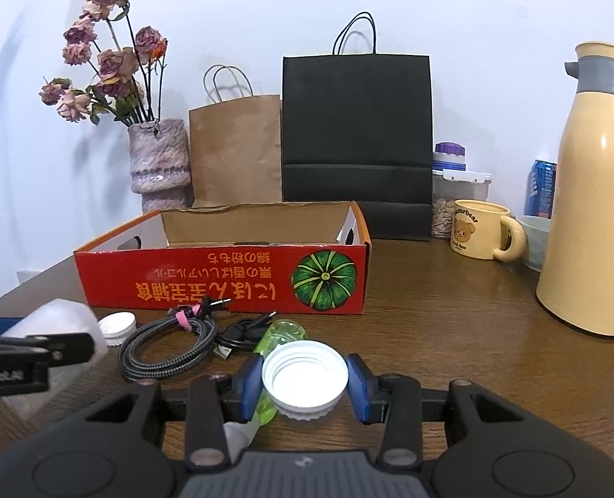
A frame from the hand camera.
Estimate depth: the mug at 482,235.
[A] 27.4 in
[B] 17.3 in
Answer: B
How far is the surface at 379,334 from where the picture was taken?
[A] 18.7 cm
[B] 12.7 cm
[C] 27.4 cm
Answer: C
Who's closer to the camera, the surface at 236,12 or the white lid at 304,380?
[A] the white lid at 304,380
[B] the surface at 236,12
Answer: A
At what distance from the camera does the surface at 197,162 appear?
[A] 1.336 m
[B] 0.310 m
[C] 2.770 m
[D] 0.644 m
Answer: D
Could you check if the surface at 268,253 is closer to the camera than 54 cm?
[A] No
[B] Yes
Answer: B
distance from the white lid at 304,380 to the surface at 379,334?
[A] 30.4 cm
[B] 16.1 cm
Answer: B
